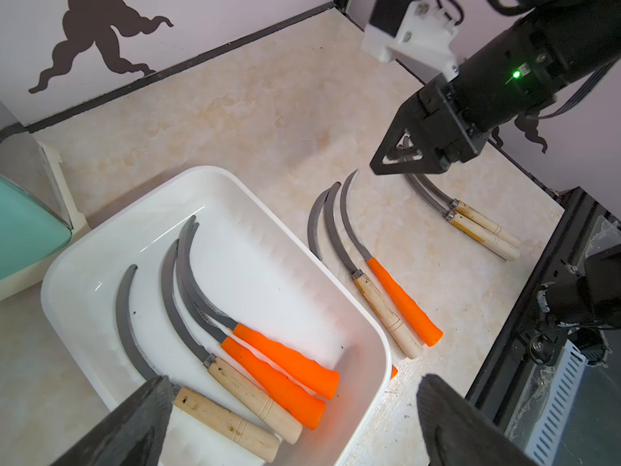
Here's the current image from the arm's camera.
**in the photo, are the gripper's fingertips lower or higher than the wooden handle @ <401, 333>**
lower

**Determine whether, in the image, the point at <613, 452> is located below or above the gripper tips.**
below

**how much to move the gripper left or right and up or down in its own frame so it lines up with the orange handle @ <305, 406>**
right by 1.8 centimetres; down by 22.9 centimetres

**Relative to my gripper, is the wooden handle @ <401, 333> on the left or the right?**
right

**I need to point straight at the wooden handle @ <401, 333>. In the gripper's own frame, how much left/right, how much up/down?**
right by 15.7 centimetres; down by 20.3 centimetres

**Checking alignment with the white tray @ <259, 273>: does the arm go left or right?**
left

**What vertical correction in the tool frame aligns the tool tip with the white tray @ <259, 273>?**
down by 13.8 centimetres

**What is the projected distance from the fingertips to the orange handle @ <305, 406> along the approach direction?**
14.4 centimetres

